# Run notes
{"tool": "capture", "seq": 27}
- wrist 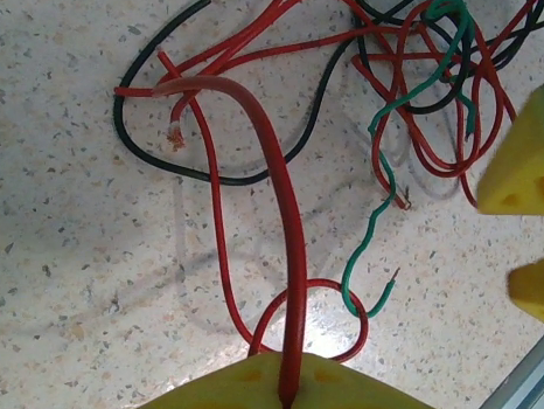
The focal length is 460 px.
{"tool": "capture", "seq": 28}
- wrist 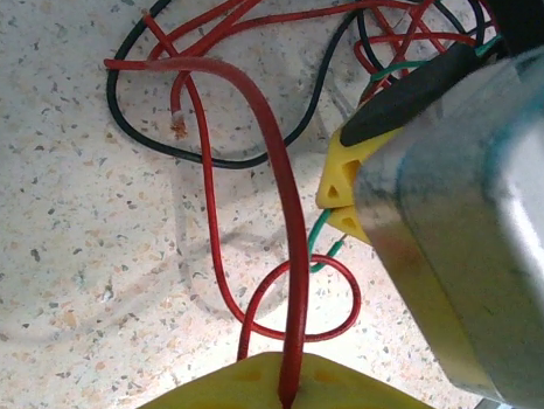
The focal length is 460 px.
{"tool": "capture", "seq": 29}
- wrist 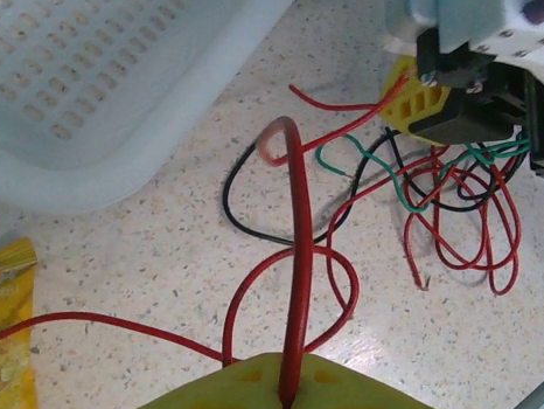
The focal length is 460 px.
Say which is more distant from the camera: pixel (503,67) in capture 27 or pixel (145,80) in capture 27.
Pixel (503,67) in capture 27
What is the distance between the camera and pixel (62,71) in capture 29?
~24.3 cm
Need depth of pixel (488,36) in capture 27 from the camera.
~28.0 cm
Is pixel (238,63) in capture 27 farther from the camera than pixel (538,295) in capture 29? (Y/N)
N
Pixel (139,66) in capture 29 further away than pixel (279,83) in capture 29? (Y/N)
N
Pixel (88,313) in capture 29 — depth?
~23.2 cm
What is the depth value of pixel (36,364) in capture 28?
~14.9 cm
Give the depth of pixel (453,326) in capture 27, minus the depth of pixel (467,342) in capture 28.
19.2 cm
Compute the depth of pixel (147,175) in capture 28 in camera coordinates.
~17.0 cm
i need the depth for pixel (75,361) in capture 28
~15.5 cm
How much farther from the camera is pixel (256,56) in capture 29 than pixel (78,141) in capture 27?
12.6 cm
